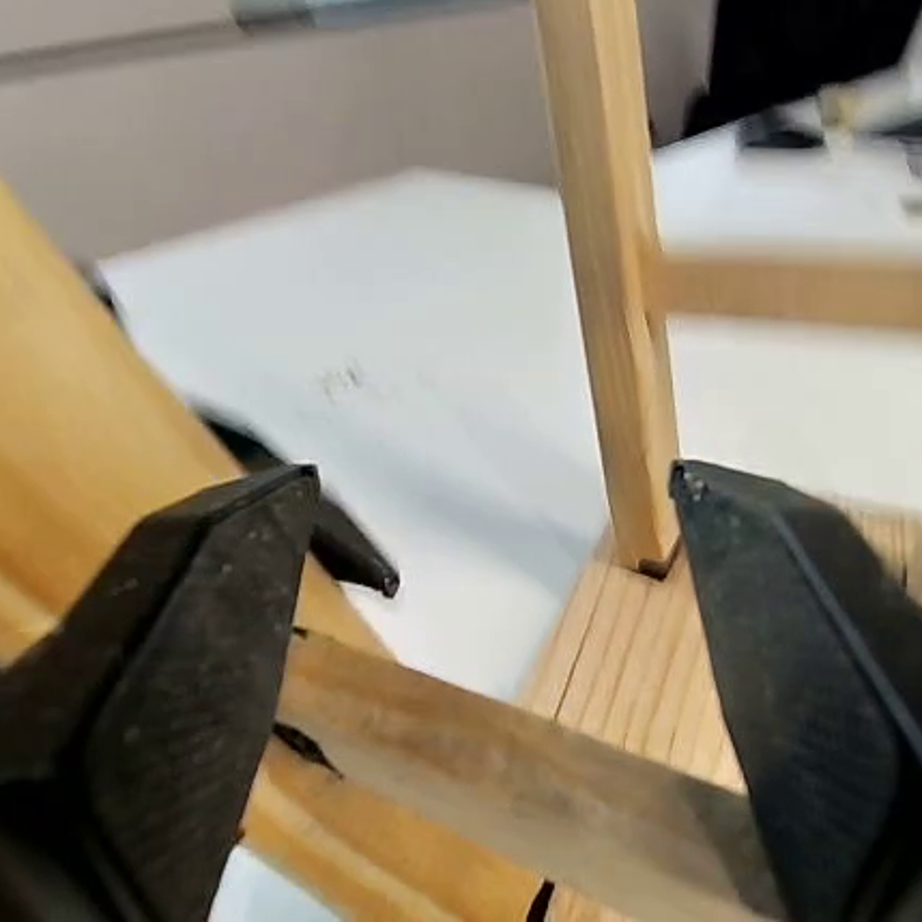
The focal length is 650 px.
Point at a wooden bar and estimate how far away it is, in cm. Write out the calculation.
Position in the image: (587, 160)
Opposite edges: (570, 242), (655, 229)
Span in the image = √((655 − 570)² + (242 − 229)²) = 86 px
Actual span ≈ 2.3 cm
Distance from the camera = focal length × actual span / span in the image = 650 × 2.3 / 86 = 17.4 cm
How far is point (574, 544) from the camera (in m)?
0.270
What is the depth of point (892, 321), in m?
0.155
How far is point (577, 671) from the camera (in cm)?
21.5
